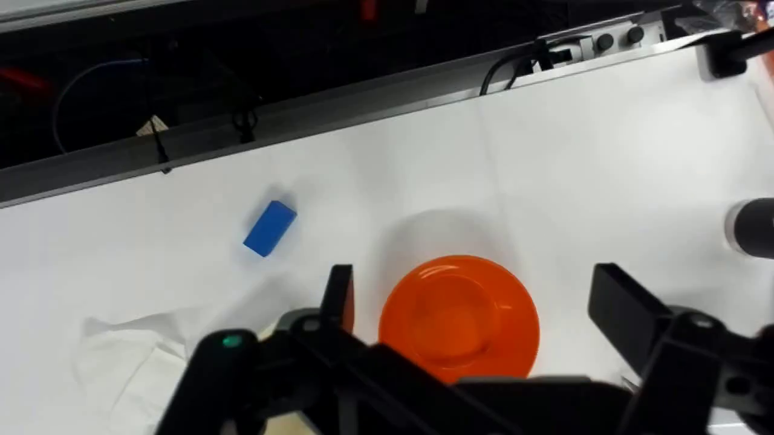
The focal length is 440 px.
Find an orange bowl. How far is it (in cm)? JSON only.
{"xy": [460, 317], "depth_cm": 53.6}
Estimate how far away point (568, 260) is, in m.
0.54
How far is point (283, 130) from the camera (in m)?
0.82
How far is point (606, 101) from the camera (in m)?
0.53
